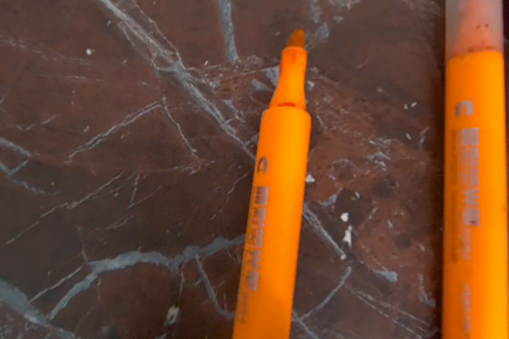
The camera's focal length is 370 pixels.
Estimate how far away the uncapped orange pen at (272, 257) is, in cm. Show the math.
Real size ≈ 1.5 cm
Edges: (242, 254), (297, 260)
Apparent size = √((297 - 242)² + (260 - 254)²) = 55 px
Distance from the camera = focal length × real size / apparent size = 370 × 1.5 / 55 = 10.1 cm
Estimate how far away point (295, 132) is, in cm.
10.9
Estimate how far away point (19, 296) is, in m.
0.113
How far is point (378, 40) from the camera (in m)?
0.127
